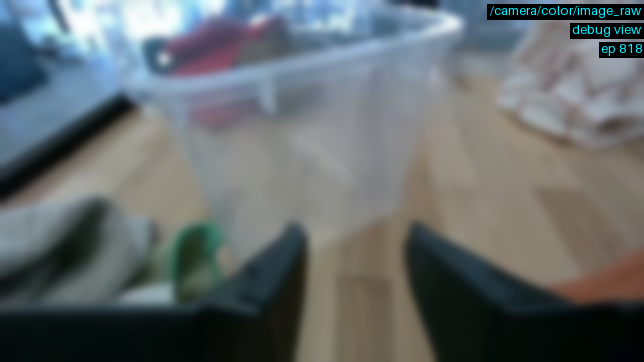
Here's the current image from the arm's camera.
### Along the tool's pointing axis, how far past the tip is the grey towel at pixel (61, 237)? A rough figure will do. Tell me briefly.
Roughly 6 cm.

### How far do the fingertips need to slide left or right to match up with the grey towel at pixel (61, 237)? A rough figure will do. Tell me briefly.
From here, 15 cm left.

